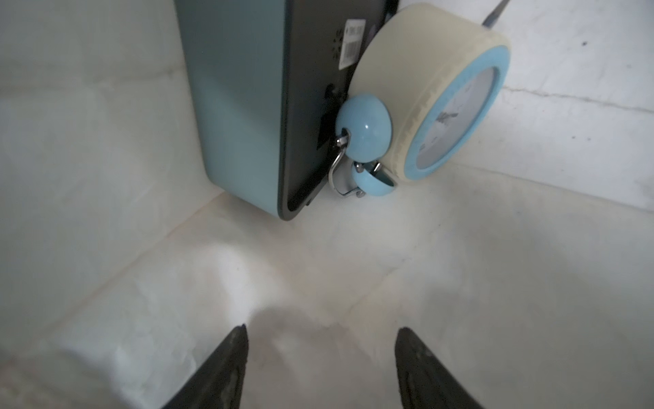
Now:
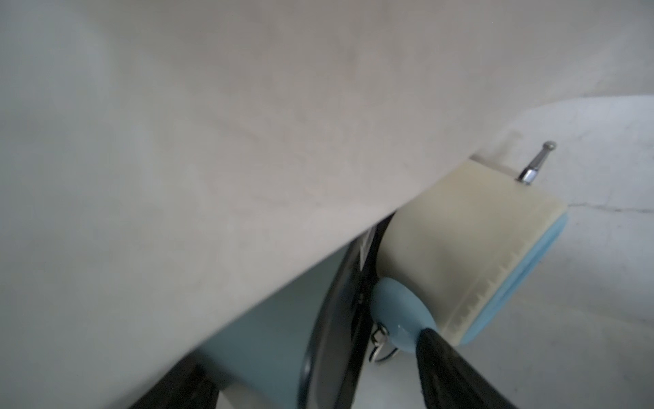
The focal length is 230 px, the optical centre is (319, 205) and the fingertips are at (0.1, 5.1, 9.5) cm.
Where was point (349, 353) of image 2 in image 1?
[317, 164]
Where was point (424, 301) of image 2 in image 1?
[387, 104]
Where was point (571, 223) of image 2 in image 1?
[510, 105]
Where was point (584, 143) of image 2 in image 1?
[537, 25]
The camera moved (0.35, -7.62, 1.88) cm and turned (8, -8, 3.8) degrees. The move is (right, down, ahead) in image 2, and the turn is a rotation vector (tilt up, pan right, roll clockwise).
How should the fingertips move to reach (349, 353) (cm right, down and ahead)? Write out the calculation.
Same point in image 1: (317, 164)
Lens distortion: small, but non-square pixels can throw off triangulation
Depth ≈ 10.9 cm
Right of the camera ≈ 1.4 cm
Down from the camera ≈ 6.5 cm
From the fingertips = (right, down, depth) - fingertips = (1.4, 6.5, 10.9) - (0.1, 5.1, 9.5) = (1.3, 1.4, 1.4) cm
Would closing now pinch that exact spot? no
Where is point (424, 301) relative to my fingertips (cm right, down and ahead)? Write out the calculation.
Same point in image 1: (387, 104)
Lens distortion: small, but non-square pixels can throw off triangulation
Depth ≈ 10.1 cm
Right of the camera ≈ 4.6 cm
Down from the camera ≈ 3.9 cm
From the fingertips = (right, down, depth) - fingertips = (4.6, 3.9, 10.1) - (0.1, 5.1, 9.5) = (4.5, -1.2, 0.6) cm
Would closing now pinch that exact spot? maybe
